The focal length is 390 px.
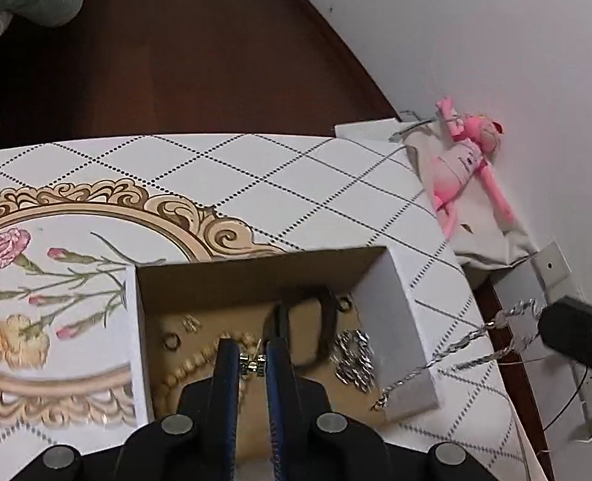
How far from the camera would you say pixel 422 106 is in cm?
104.9

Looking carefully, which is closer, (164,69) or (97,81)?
(97,81)

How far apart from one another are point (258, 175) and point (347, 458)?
324 mm

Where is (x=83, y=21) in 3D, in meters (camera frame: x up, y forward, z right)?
(0.913, 1.208, -0.836)

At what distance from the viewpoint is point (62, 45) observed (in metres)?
1.088

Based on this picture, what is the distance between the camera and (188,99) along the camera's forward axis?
1.077 meters

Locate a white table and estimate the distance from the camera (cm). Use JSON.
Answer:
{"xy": [9, 424], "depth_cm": 18.6}

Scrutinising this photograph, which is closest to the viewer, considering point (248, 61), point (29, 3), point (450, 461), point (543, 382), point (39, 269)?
point (450, 461)

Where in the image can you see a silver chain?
(463, 341)

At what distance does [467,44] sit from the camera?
32.19 inches

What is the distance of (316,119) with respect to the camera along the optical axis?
1.183 meters

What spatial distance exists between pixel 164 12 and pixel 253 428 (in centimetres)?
166.2

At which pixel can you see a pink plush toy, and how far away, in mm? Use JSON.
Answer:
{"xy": [465, 174], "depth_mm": 796}

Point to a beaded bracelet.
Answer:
(188, 364)

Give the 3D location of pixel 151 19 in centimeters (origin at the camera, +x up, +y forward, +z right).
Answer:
(91.9, 130.7, -56.3)

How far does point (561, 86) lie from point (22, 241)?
2.981 feet

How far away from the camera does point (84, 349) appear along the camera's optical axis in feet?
0.772

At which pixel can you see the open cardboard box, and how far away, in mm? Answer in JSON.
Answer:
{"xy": [403, 311], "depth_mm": 254}

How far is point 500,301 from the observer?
2.809 ft

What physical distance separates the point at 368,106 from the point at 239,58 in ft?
1.609

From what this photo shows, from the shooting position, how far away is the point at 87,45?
1118mm

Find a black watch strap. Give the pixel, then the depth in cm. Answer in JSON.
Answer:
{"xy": [309, 324], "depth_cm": 29.6}

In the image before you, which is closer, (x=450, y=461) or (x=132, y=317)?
(x=450, y=461)
